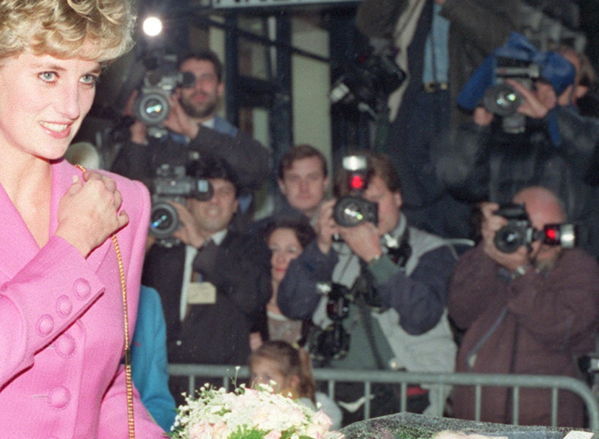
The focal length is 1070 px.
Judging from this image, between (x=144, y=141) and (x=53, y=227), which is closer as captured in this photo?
(x=53, y=227)

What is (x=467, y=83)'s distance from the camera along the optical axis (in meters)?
5.21

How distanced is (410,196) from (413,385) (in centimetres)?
148

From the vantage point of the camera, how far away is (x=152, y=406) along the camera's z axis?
3774 mm

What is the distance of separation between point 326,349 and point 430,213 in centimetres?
125

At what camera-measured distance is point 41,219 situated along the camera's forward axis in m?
1.91

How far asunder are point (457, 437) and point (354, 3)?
13.6 feet

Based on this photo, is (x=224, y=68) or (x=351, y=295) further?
(x=224, y=68)

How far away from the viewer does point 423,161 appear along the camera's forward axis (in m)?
5.46

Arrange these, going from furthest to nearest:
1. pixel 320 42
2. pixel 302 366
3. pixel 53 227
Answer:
pixel 320 42
pixel 302 366
pixel 53 227

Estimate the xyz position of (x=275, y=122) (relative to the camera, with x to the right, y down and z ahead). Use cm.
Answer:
(-14, -57, 634)

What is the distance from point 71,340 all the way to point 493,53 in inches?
144

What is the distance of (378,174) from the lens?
4.72 metres

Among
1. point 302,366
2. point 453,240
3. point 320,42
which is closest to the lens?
point 302,366

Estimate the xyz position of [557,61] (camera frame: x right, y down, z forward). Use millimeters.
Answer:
(1204, -741, 5079)

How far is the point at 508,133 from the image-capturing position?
4.96m

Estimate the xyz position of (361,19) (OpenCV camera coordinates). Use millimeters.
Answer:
(316, -1027, 5531)

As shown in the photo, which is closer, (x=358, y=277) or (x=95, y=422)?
(x=95, y=422)

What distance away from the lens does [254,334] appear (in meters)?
4.73

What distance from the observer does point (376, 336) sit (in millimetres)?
4447

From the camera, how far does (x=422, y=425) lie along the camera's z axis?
179 centimetres

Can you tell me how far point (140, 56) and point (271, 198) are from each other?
1148mm

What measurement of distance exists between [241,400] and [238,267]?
2.80 m
